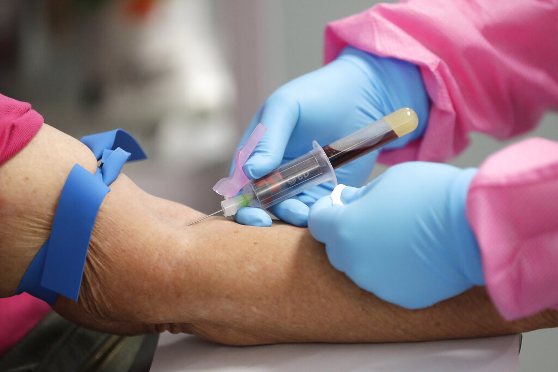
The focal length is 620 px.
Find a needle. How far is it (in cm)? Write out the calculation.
Pixel: (204, 217)
Edges: (186, 225), (222, 209)
Size in pixels = sqrt((222 - 186)**2 + (225 - 209)**2) = 39 px
Real size ~ 2.1 cm
Depth = focal length * real size / size in pixels = 620 * 2.1 / 39 = 33.4 cm
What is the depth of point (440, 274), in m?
0.26
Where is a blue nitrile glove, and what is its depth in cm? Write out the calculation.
Pixel: (331, 122)
Edges: (235, 217), (406, 62)
Size in pixels = sqrt((406 - 235)**2 + (217 - 62)**2) = 231 px
Real size ~ 14.1 cm
Depth = focal length * real size / size in pixels = 620 * 14.1 / 231 = 37.8 cm
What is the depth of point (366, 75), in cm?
39.1
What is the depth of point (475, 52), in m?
0.38
